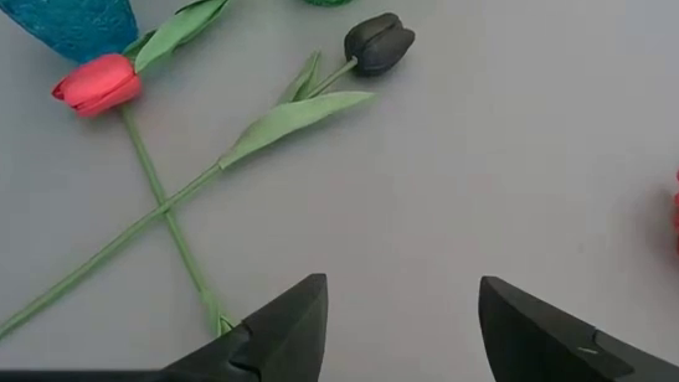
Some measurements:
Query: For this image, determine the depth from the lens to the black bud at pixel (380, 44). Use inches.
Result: 10.0 in
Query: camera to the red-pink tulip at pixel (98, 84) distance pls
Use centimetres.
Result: 23.2 cm
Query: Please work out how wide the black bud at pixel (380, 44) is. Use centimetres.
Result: 4.2 cm
